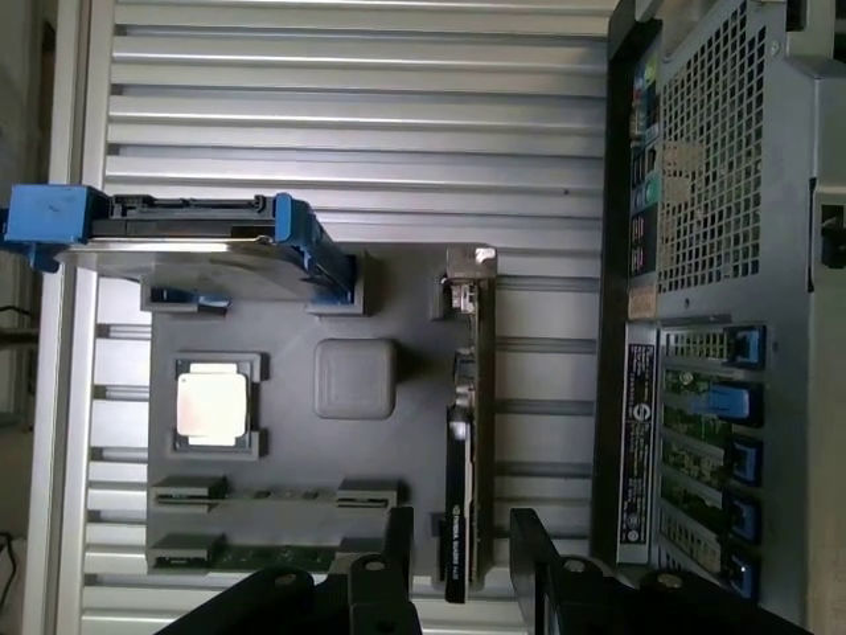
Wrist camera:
(1) What is the distance between the camera and the square silver processor chip at [213, 413]?
A. 30.9 cm B. 82.1 cm C. 50.4 cm
Solution: A. 30.9 cm
(2) With the gripper opened to 8.5 cm, will the square silver processor chip at [213, 413] fit between the fingers?
A. No B. Yes
Solution: B. Yes
